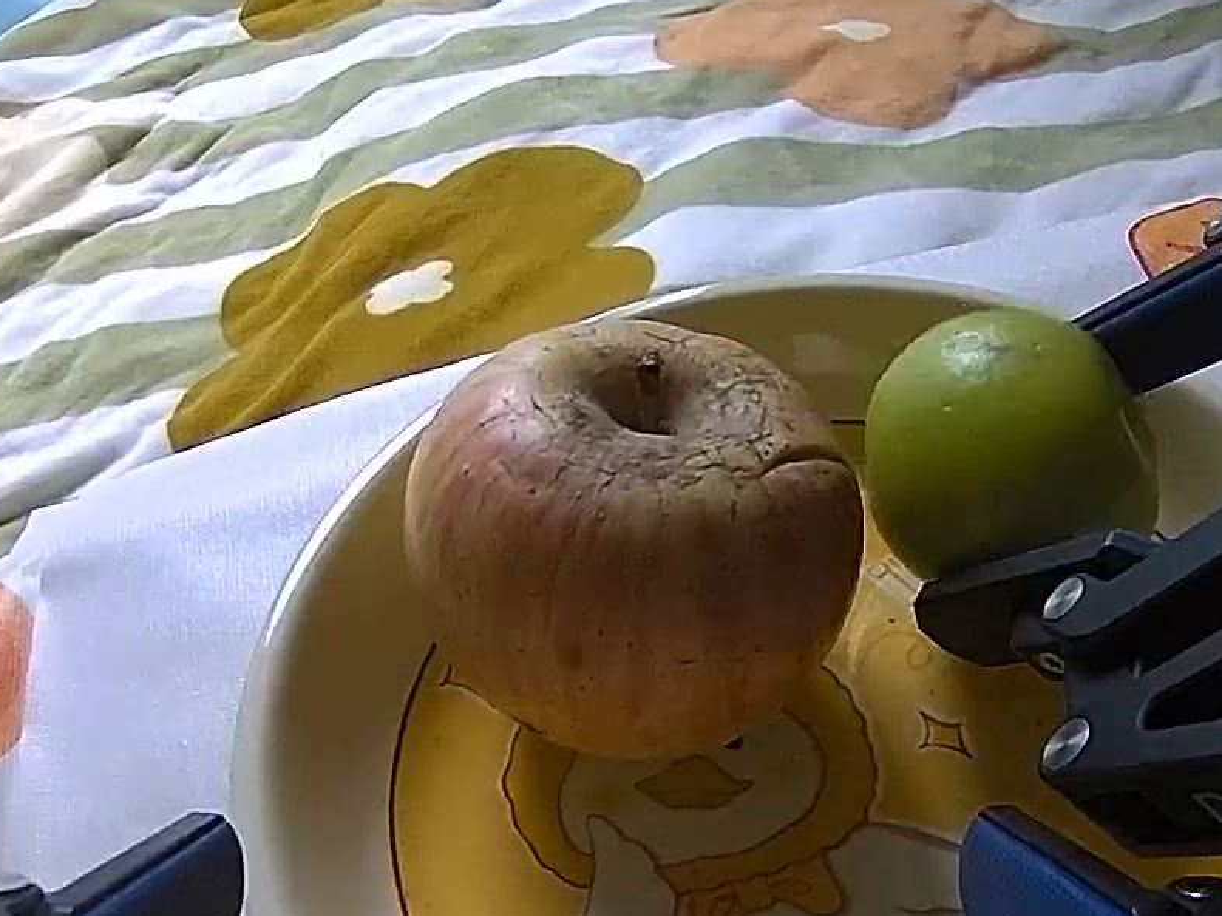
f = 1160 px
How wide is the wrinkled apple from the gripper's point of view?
approx. 2.7 in
